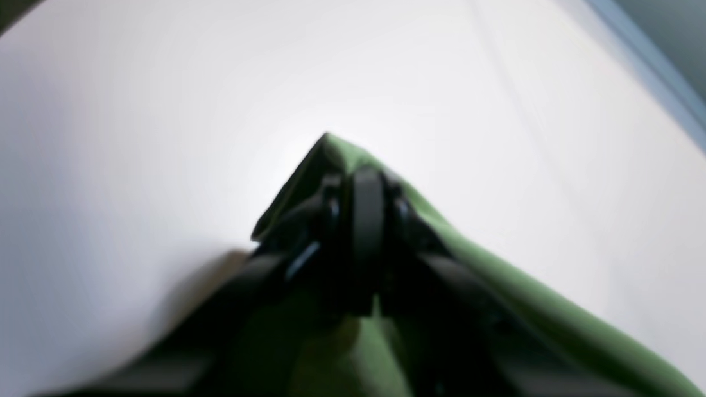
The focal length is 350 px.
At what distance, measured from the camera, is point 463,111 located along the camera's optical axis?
0.324 metres

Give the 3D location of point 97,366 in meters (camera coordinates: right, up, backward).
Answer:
(-0.123, -0.081, -0.163)

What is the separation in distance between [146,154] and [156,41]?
0.081m

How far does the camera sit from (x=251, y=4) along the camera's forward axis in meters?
0.269

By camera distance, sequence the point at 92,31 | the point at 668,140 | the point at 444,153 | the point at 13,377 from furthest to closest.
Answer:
the point at 668,140 > the point at 444,153 > the point at 92,31 > the point at 13,377

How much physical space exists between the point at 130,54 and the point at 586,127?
438 millimetres

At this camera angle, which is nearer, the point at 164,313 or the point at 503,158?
the point at 164,313

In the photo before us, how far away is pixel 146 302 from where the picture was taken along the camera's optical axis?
0.180 metres

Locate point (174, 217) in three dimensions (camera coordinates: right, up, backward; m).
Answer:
(-0.102, -0.011, -0.200)

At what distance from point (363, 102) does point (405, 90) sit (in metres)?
0.046

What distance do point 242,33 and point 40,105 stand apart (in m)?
0.132

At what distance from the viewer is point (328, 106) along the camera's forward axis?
0.874ft

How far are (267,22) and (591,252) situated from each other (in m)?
0.352

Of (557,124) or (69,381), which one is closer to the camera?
(69,381)

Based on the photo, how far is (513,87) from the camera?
0.366 metres

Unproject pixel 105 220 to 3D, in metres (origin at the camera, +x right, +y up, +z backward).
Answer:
(-0.132, -0.012, -0.186)

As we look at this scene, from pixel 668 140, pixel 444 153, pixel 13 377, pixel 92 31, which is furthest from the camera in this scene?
pixel 668 140

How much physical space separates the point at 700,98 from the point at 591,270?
1.487 feet

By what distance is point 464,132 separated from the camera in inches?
12.43

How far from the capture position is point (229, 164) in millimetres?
222

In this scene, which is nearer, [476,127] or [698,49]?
[476,127]

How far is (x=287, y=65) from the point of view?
0.264m

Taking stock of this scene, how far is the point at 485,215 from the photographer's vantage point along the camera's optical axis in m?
0.292
